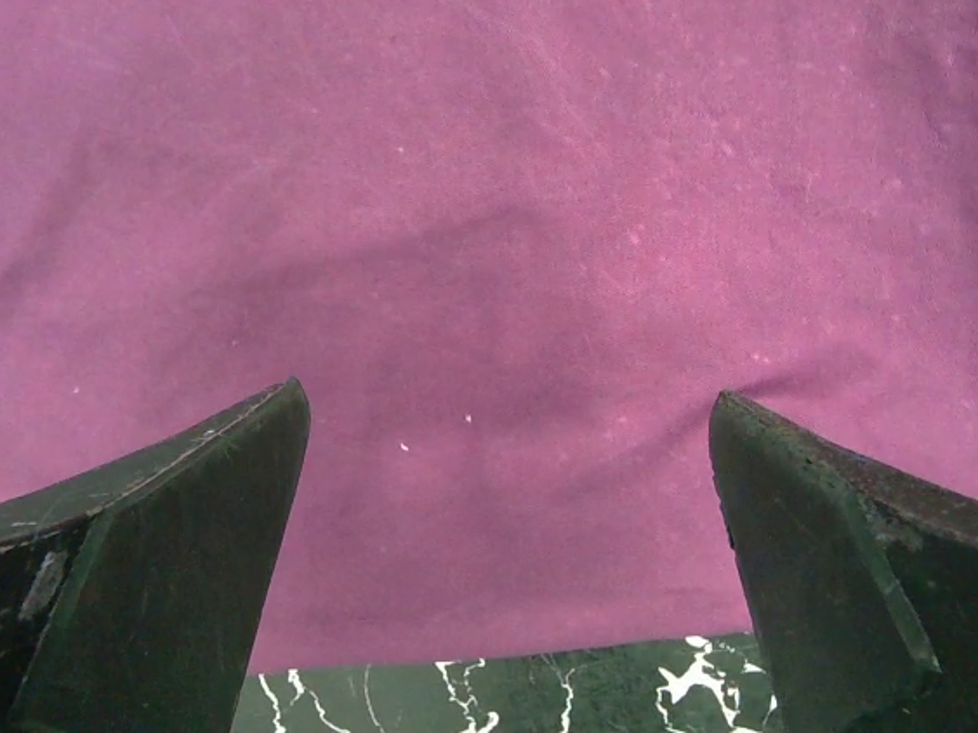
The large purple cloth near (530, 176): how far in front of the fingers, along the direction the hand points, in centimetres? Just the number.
8.4
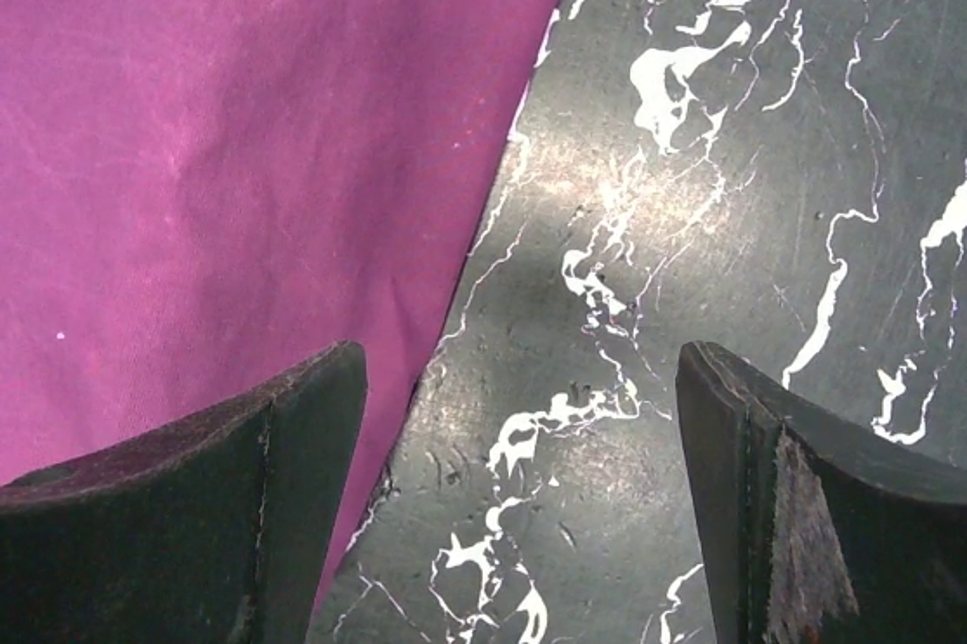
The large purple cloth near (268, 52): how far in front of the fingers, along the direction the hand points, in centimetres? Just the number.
9.2
